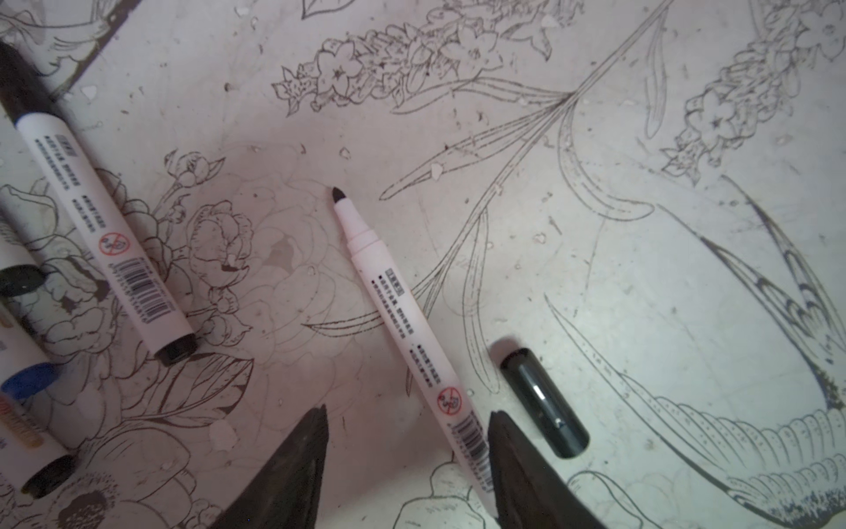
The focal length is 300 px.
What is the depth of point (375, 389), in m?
0.116
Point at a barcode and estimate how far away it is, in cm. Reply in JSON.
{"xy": [139, 281], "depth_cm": 10.9}
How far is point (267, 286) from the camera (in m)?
0.119
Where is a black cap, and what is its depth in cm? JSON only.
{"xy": [180, 348], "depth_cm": 11.1}
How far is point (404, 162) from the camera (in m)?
0.117
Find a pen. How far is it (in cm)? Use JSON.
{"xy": [403, 318], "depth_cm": 11.2}
